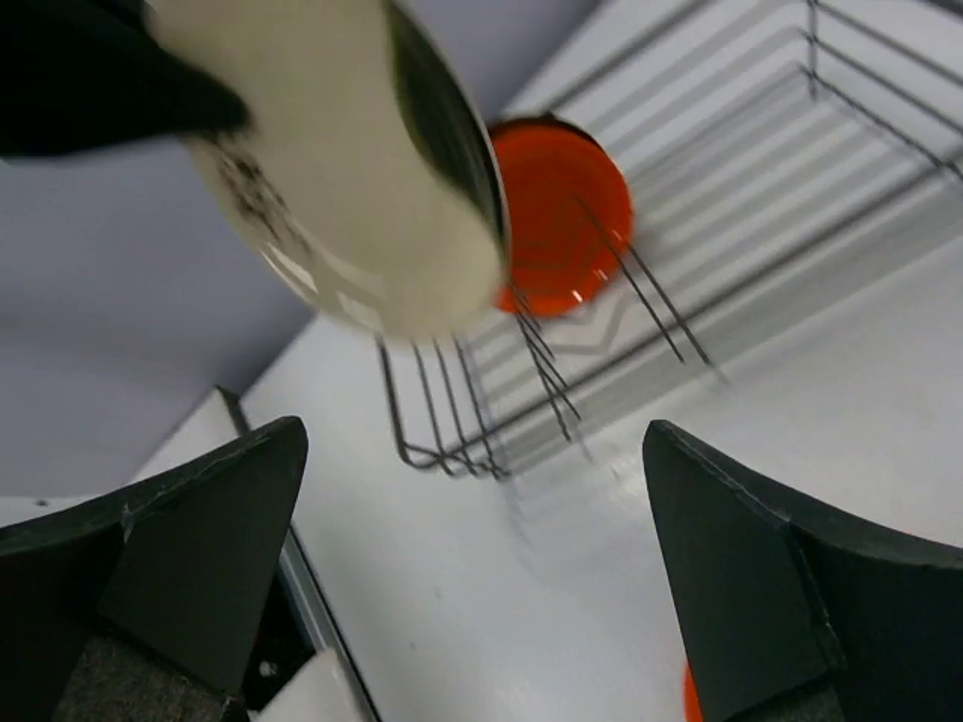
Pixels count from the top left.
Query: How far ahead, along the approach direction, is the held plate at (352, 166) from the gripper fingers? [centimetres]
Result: 11 cm.
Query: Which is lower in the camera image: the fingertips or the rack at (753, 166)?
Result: The fingertips.
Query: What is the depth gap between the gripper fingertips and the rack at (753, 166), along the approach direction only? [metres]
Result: 0.34 m.
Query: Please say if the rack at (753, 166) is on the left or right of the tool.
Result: Right.
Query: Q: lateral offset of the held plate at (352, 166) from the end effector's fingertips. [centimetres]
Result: Left by 5 cm.
